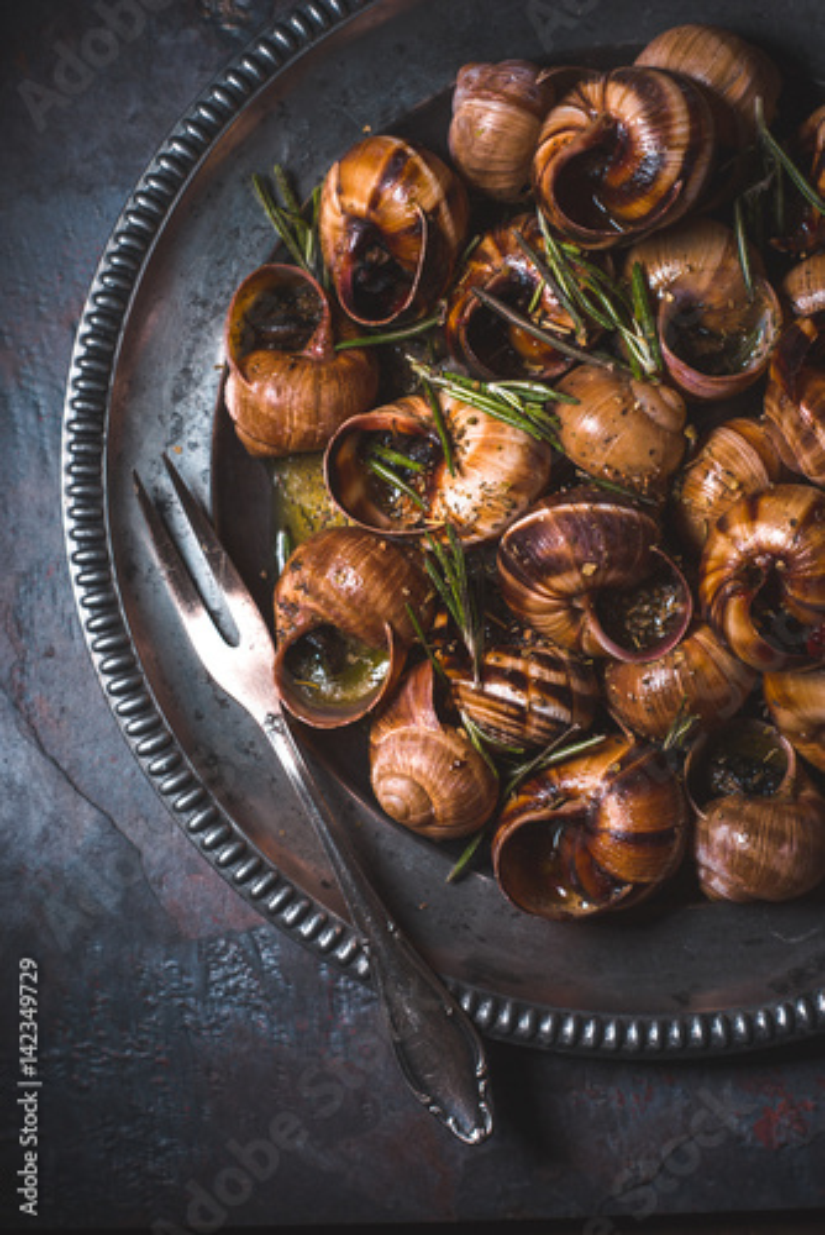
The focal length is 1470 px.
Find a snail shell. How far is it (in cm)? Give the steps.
Pixel: (443, 492)
Edge pixels: (327, 465), (549, 475)
Size in pixels = √((549 − 327)² + (475 − 465)²) = 222 px
True size ≈ 4.1 cm
Distance from the camera = focal length × true size ÷ size in pixels = 1470 × 4.1 ÷ 222 = 27.1 cm
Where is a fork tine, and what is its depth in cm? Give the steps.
Pixel: (179, 579)
Edge pixels: (134, 473), (213, 655)
Size in pixels = √((213 − 134)² + (655 − 473)²) = 198 px
True size ≈ 3.9 cm
Distance from the camera = focal length × true size ÷ size in pixels = 1470 × 3.9 ÷ 198 = 29.0 cm
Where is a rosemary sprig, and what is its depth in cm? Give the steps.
Pixel: (608, 302)
Edge pixels: (539, 211), (663, 366)
Size in pixels = √((663 − 539)² + (366 − 211)²) = 198 px
True size ≈ 3.6 cm
Distance from the camera = focal length × true size ÷ size in pixels = 1470 × 3.6 ÷ 198 = 26.7 cm
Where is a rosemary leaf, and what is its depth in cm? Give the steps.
Pixel: (544, 334)
Edge pixels: (473, 292), (613, 369)
Size in pixels = √((613 − 473)² + (369 − 292)²) = 160 px
True size ≈ 2.9 cm
Distance from the camera = focal length × true size ÷ size in pixels = 1470 × 2.9 ÷ 160 = 26.6 cm
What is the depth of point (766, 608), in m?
0.264
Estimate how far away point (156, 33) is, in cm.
30.7
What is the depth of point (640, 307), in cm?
26.6
